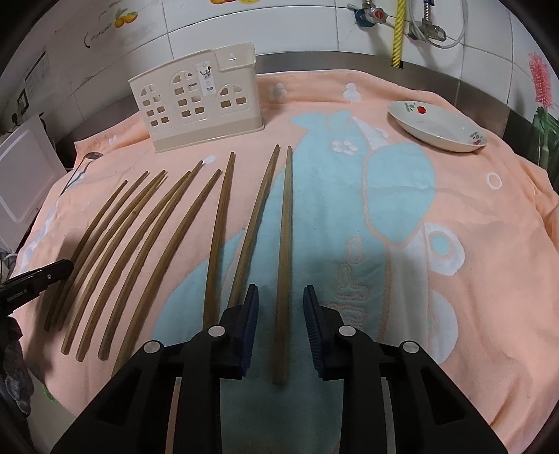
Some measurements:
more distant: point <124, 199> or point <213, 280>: Point <124, 199>.
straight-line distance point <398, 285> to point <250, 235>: 11.1 centimeters.
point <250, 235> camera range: 16.0 centimeters.
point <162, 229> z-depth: 18.0 centimeters.
